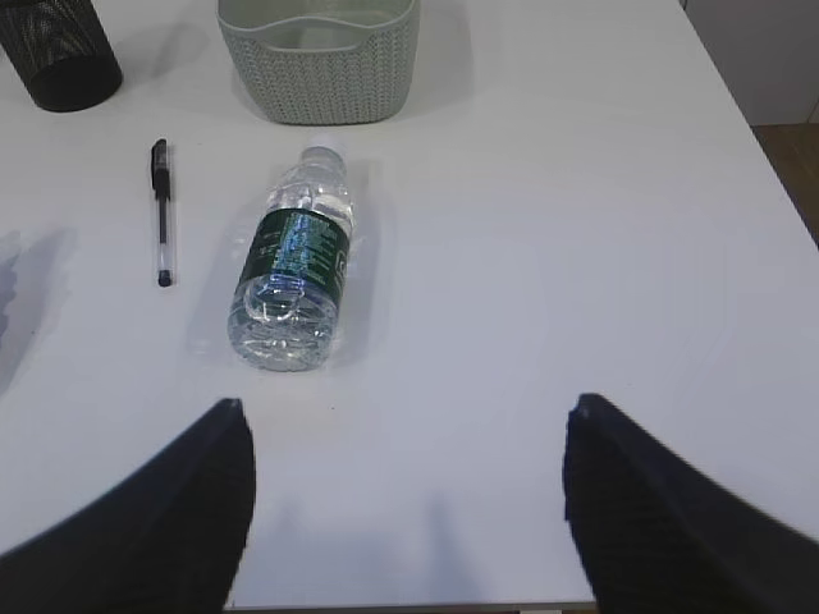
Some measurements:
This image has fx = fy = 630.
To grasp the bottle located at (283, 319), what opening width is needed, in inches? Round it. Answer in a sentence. The physical width of the bottle located at (283, 319) comes out to 2 inches.
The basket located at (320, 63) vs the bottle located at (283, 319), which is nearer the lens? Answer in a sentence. Of the basket located at (320, 63) and the bottle located at (283, 319), the shallower in depth is the bottle.
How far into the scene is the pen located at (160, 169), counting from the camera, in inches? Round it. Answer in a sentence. Seen from the camera, the pen located at (160, 169) lies at a depth of 19 inches.
